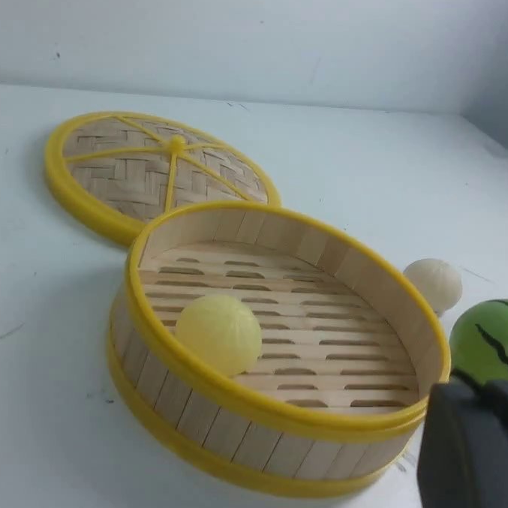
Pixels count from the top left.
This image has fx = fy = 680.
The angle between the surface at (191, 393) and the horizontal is 87°.
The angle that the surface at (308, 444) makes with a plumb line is 4°.
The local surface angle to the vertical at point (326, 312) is 88°.
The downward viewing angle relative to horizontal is 31°.
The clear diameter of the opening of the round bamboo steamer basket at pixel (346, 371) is 8.1 inches.
